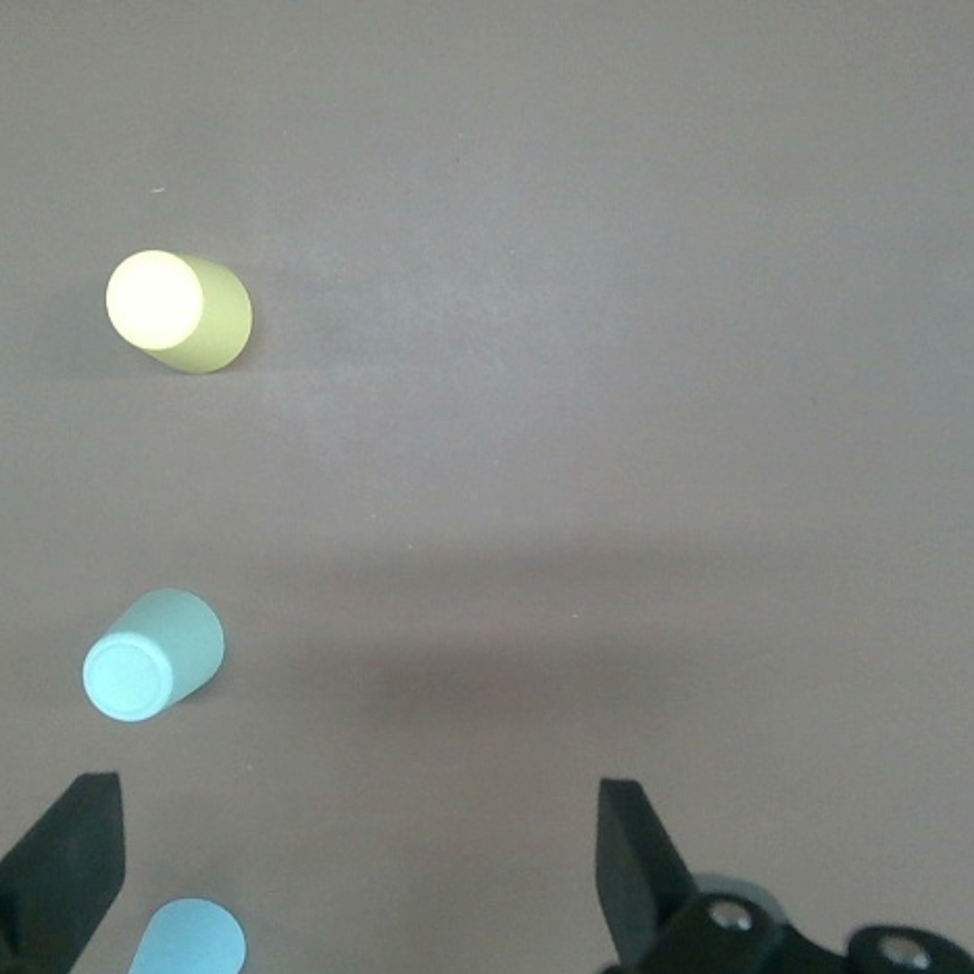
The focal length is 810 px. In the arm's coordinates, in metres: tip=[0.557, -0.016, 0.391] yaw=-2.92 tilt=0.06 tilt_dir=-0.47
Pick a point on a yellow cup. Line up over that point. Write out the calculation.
Yellow cup: at (178, 307)
Spot straight below the gripper: (426, 544)
Error right in the image ≈ -0.137 m
Error up in the image ≈ 0.150 m
Image right, in the arm's axes = (cos(yaw), sin(yaw)) = (cos(-2.92), sin(-2.92)) = (-0.976, -0.220)
Image up, in the arm's axes = (-sin(yaw), cos(yaw)) = (0.220, -0.976)
Move = error right × image right + error up × image up = -0.137 × (-0.976, -0.220) + 0.150 × (0.220, -0.976) = (0.167, -0.116) m
Target = tip + move = (0.557, -0.016) + (0.167, -0.116) = (0.724, -0.132) m
Length of the move = √(0.167² + (-0.116)²) = 0.203 m
Lined up before moving (within 0.02 m)? 0.203 ≥ 0.02, so no
